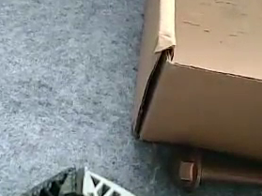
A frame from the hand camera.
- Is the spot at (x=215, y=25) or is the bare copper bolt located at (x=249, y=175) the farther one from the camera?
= spot at (x=215, y=25)
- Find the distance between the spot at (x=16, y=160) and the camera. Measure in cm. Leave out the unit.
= 17.1
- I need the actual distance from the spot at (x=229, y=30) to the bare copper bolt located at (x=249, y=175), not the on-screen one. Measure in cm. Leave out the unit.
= 8.6
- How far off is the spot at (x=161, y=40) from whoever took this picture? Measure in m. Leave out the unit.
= 0.144
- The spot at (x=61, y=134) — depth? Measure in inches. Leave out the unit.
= 7.1
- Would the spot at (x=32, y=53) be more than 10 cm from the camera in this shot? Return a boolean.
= True
